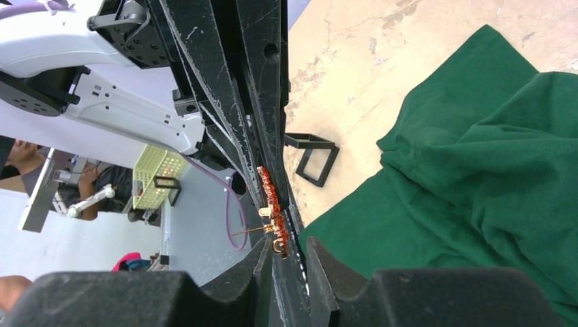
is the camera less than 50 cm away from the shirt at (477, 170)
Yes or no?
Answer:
yes
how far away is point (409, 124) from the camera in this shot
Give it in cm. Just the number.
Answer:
30.8
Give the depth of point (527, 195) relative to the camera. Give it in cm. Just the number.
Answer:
17.8
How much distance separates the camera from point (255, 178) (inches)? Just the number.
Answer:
6.1
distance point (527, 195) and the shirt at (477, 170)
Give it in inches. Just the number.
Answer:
1.3
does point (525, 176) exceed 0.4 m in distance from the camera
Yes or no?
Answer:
no
